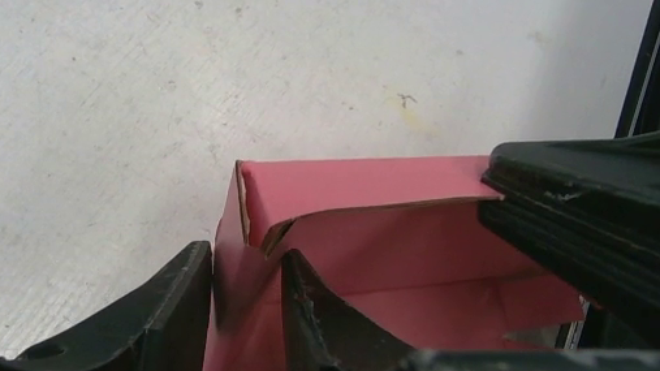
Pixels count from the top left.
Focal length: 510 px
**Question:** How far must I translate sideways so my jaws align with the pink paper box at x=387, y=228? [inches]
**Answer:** Right by 1.8 inches

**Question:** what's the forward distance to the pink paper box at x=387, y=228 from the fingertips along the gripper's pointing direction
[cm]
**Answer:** 1.5 centimeters

